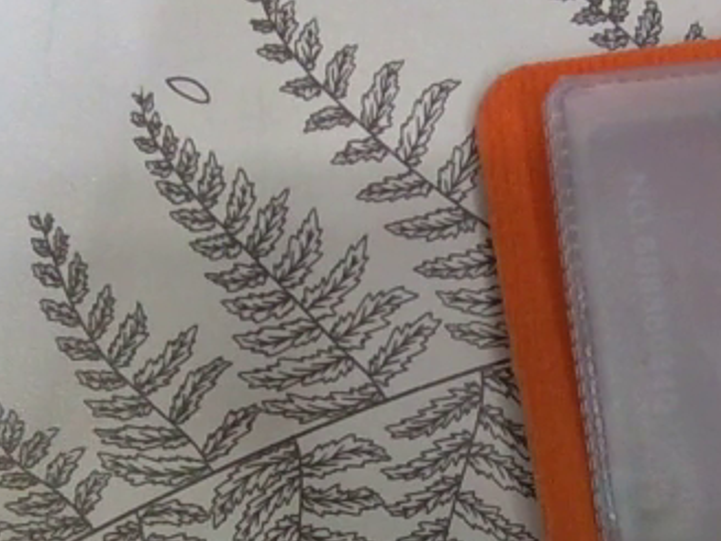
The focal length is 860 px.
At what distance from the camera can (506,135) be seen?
10.1 centimetres

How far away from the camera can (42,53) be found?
100 millimetres

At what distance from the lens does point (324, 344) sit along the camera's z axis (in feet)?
0.33

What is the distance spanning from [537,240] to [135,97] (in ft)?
0.16

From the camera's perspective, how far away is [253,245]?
0.326 feet

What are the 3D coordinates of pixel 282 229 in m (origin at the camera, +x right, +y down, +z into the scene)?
(-0.009, -0.005, 0.100)

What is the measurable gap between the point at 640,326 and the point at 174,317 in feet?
0.18

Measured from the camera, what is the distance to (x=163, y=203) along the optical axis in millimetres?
99

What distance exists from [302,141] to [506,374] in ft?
0.12

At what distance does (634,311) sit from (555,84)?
0.092 ft

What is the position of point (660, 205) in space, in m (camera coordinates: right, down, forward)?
(0.035, -0.007, 0.101)

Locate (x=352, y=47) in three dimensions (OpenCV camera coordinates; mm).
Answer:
(-1, -26, 103)

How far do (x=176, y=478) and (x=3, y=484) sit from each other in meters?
0.02

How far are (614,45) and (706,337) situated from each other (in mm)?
37

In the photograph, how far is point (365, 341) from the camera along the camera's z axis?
0.326 ft

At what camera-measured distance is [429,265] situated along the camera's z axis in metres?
0.10

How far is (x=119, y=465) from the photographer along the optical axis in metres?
0.10

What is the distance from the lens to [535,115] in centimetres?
10.2
